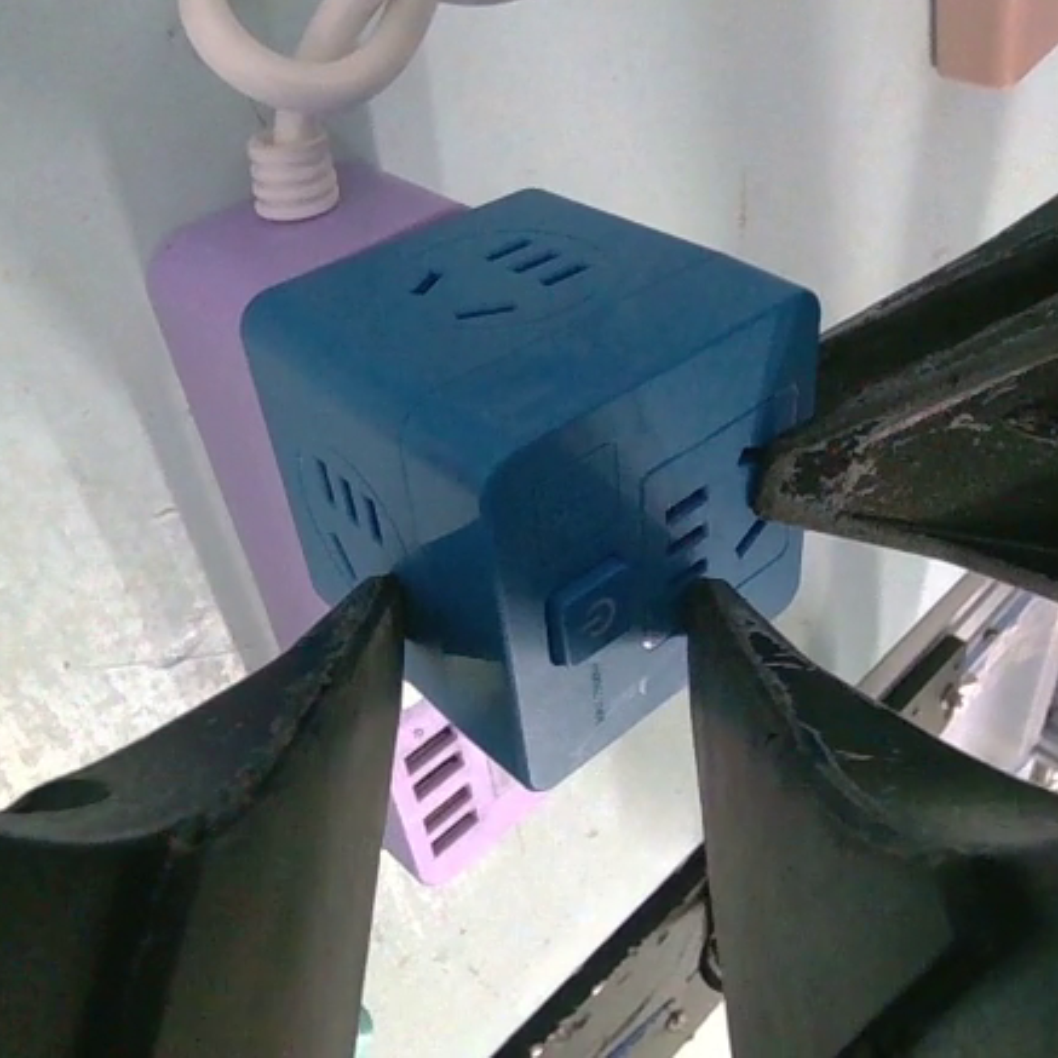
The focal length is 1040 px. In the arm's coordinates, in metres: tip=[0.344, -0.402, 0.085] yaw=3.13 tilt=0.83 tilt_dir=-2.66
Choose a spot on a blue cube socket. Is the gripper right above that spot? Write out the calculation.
Blue cube socket: at (536, 369)
Where the gripper would land: (545, 602)
Error right in the picture ≈ -0.003 m
Error up in the picture ≈ 0.038 m
Picture right, in the arm's axes = (cos(yaw), sin(yaw)) = (cos(3.13), sin(3.13)) = (-1.000, 0.012)
Picture up, in the arm's axes = (-sin(yaw), cos(yaw)) = (-0.012, -1.000)
Move = error right · picture right + error up · picture up = -0.003 · (-1.000, 0.012) + 0.038 · (-0.012, -1.000) = (0.003, -0.038) m
New position = tip + move = (0.344, -0.402) + (0.003, -0.038) = (0.347, -0.440) m
Length of the move = √(0.003² + (-0.038)²) = 0.038 m
Lined up (within 0.02 m)? 0.038 ≥ 0.02, so no
